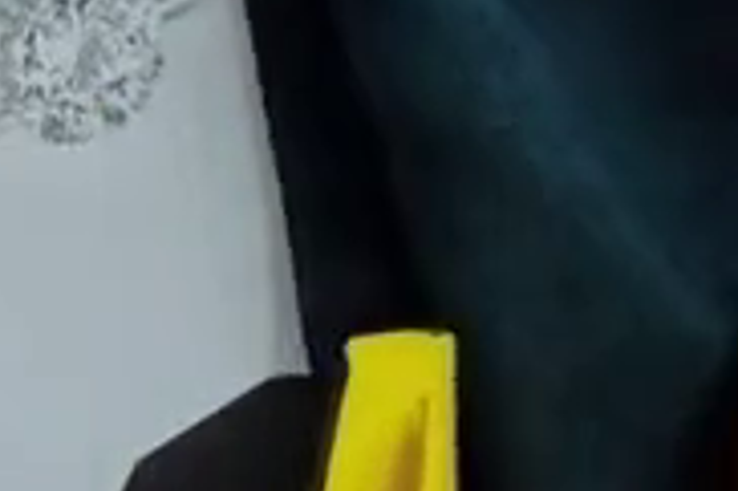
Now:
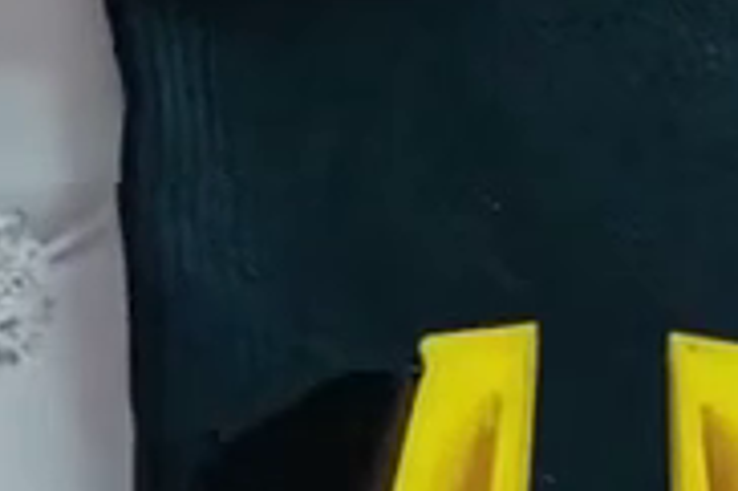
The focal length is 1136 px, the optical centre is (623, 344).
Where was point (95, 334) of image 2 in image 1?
[200, 90]
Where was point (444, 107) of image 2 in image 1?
out of view
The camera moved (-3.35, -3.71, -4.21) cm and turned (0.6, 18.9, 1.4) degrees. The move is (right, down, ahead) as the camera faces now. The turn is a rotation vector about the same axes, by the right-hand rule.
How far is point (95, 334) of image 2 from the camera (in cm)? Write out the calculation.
Same point in image 1: (200, 90)
Lens distortion: too large to triangulate
Depth ≈ 19.3 cm
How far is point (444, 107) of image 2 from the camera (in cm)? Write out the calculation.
Same point in image 1: out of view, so can't triangulate
Depth ≈ 21.1 cm
